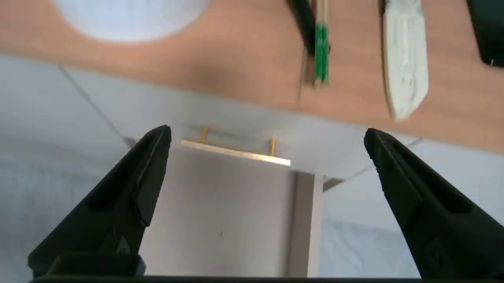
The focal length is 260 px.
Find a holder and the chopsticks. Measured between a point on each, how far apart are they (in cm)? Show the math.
Holder: pixel (129, 18), depth: about 21.9 cm
Chopsticks: pixel (320, 47), depth: about 25.8 cm
Difference across the image: about 17.4 cm
Depth difference = 25.8 - 21.9 = 3.9 cm
Straight-line distance = sqrt(difference across the image^2 + depth difference^2) = sqrt(17.4^2 + 3.9^2) = 17.8 cm
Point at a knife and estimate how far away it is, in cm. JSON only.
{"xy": [404, 54], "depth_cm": 27.9}
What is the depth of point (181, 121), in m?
0.370
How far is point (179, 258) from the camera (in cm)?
54.2
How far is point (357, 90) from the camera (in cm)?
26.6
